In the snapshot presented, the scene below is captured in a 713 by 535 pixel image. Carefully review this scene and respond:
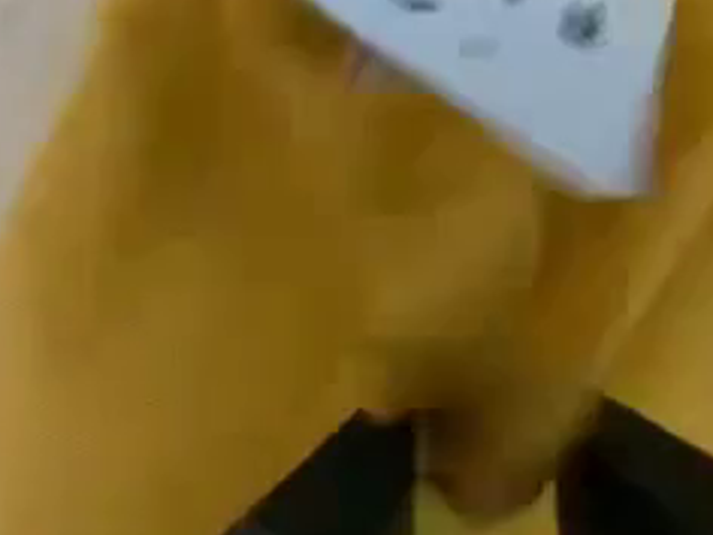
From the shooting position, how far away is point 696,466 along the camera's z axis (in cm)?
8.1

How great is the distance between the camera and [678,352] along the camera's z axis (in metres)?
0.157

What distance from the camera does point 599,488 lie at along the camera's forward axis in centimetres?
8.4

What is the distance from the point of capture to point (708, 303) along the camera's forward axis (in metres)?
0.154

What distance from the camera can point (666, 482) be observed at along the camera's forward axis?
7.7 cm

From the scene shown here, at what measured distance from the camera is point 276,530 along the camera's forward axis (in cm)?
7.1

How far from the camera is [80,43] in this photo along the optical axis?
15.4cm

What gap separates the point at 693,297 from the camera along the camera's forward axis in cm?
15.4
